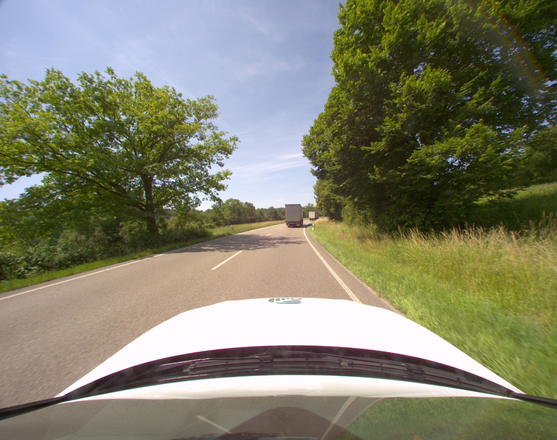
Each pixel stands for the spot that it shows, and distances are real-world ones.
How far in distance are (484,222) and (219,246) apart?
12706 millimetres

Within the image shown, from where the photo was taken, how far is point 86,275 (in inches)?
242

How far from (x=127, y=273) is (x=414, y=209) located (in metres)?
11.6

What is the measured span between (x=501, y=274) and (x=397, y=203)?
24.9 ft

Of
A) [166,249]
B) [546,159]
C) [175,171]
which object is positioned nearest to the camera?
[166,249]

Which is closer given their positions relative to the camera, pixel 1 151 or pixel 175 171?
pixel 1 151

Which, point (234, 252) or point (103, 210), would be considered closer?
point (234, 252)

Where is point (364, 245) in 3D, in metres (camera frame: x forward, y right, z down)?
(10.76, 4.25, 1.33)

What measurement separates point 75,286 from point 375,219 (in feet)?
47.4

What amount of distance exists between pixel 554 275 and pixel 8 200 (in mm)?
19260

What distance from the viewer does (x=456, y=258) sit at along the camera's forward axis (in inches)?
225

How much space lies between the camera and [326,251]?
9.90m

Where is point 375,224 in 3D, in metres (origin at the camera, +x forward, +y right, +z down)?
(16.70, 7.44, 0.46)

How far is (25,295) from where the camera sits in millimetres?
4495

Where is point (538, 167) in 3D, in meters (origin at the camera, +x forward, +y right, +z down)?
(27.82, 34.15, -6.73)

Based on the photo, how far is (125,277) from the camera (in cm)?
577

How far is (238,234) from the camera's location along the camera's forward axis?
22.9m

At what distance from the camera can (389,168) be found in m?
9.33

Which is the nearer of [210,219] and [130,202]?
[130,202]

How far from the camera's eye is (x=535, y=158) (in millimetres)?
26230

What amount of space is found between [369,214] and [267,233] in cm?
1077

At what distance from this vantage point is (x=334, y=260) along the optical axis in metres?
7.62

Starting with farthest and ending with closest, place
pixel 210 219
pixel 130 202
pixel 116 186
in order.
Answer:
pixel 210 219 → pixel 116 186 → pixel 130 202
